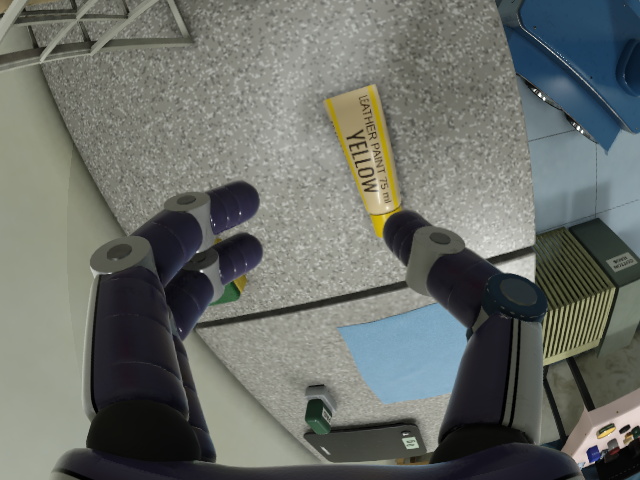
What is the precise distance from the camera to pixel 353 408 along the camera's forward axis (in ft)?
1.597

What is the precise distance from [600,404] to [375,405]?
177.8 centimetres

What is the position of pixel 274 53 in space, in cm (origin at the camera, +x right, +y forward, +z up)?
(-3.7, 23.1, 15.2)

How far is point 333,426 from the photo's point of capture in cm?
53.3

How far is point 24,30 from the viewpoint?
0.211 metres

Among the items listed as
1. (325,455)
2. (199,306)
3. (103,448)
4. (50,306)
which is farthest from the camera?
(325,455)

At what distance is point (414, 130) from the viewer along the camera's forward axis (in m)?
0.252

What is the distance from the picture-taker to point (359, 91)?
23.4cm

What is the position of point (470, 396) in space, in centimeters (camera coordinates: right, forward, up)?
(3.0, 5.5, -3.1)

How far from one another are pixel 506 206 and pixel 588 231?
3.854 feet

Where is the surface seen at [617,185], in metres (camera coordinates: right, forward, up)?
(1.260, 0.941, 0.231)

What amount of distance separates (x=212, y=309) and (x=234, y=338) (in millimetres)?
57

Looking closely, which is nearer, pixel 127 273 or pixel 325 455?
pixel 127 273

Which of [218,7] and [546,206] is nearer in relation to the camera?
[218,7]

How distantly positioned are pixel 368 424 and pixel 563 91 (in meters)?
0.982

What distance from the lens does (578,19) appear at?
0.500 meters

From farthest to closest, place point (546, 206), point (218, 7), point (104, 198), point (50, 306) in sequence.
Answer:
1. point (546, 206)
2. point (104, 198)
3. point (50, 306)
4. point (218, 7)

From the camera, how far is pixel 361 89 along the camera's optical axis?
0.232 m

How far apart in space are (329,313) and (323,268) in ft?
0.217

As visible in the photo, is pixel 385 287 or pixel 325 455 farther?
pixel 325 455

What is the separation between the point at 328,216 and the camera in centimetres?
30.5

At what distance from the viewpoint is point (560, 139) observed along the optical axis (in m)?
0.911

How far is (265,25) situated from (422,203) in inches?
8.18
